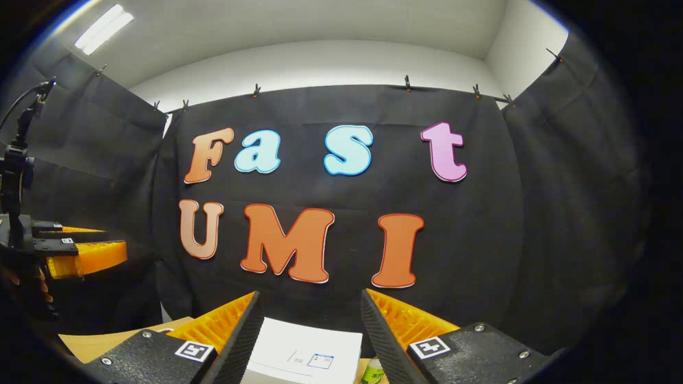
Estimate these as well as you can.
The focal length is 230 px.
Operator: Can you estimate how far point (446, 164) is from point (326, 235) in meters?
Robot: Around 0.557 m.
Operator: Depth comparison between point (344, 189) and point (418, 74): which is farther?
Robot: Point (418, 74).
Operator: What is the distance between the camera and point (446, 164) in meters?
Robot: Around 0.799 m.
Operator: please estimate depth for point (399, 86)
Report lengths in meters.
Robot: Around 0.934 m.
Operator: How far away from the viewer does point (206, 160) sit in meters?
Robot: Around 0.901 m.
Operator: Which one's nearer, point (205, 96) or point (326, 235)?
Robot: Point (326, 235).
Operator: How far do you reckon point (205, 96) is from point (206, 160) in meters?
Robot: Around 0.749 m.
